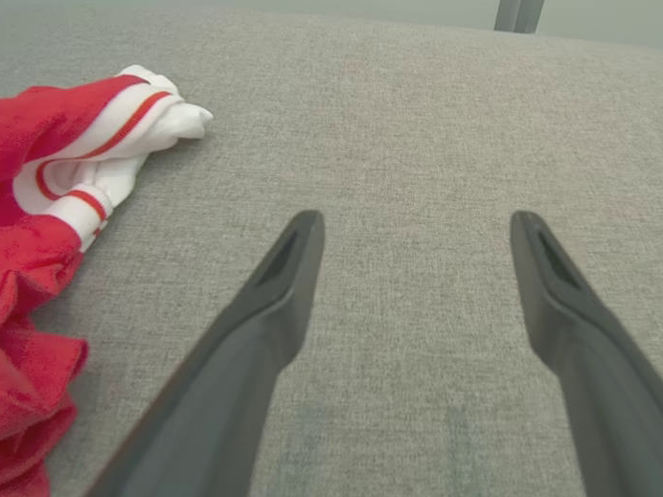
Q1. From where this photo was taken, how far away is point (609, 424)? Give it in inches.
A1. 2.5 in

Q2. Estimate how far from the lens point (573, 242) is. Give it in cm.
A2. 18.9 cm

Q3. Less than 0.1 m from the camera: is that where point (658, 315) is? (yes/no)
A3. no

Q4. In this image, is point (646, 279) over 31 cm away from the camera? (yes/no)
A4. no

